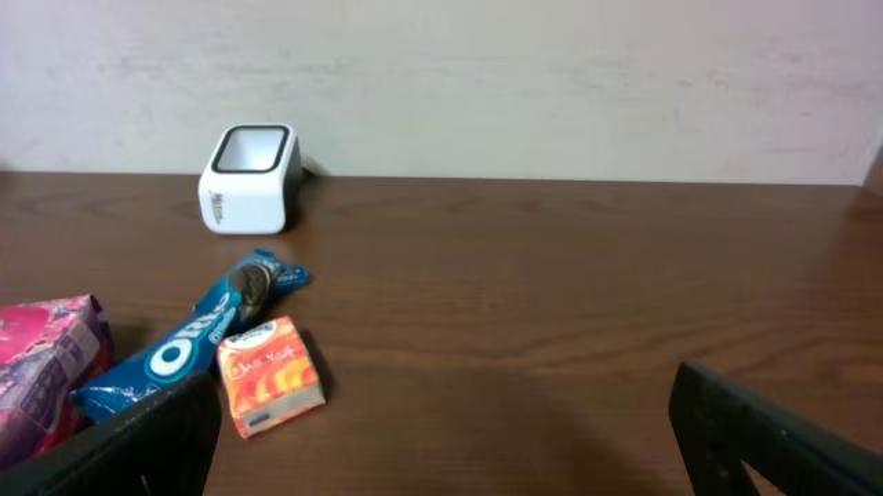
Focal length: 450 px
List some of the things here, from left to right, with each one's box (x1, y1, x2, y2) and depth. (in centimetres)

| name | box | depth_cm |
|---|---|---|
| pink snack package | [0, 295, 112, 470] | 25.8 |
| blue snack package | [69, 249, 309, 422] | 35.6 |
| white plastic device | [199, 124, 302, 234] | 45.1 |
| orange small box | [218, 317, 326, 438] | 27.1 |

